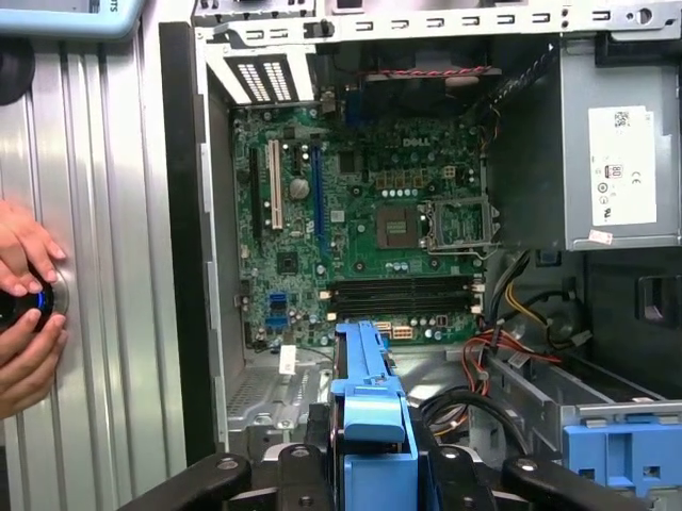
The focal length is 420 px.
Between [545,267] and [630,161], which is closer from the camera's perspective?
[630,161]

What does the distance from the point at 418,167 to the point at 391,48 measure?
16.1cm

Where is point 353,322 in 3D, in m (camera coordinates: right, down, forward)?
(0.012, 0.060, 0.418)

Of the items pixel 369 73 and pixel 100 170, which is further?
pixel 100 170

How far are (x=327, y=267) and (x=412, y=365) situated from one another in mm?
135

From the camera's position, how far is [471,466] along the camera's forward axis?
4.16 inches

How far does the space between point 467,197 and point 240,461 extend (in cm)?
35.9

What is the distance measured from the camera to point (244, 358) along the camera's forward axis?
43.0 centimetres

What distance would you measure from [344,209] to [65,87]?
0.318 metres

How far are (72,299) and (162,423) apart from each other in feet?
0.533

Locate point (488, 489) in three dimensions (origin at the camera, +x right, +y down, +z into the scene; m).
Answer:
(0.033, 0.052, 0.095)

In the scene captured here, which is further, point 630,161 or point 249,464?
point 630,161

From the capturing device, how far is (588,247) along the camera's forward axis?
28.0 centimetres

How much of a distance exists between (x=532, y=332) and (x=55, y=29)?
21.85 inches

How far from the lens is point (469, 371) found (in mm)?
425

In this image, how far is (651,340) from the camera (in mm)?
337

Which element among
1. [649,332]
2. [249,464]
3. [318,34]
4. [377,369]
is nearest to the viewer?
[249,464]

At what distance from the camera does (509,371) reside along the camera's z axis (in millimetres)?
360

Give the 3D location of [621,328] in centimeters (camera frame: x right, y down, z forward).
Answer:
(25.2, 6.1, 37.5)

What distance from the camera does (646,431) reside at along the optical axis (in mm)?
272

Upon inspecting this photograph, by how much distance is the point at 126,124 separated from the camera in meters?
0.433

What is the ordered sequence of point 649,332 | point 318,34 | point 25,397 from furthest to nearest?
point 25,397 > point 649,332 > point 318,34

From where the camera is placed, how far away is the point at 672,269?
0.305 meters
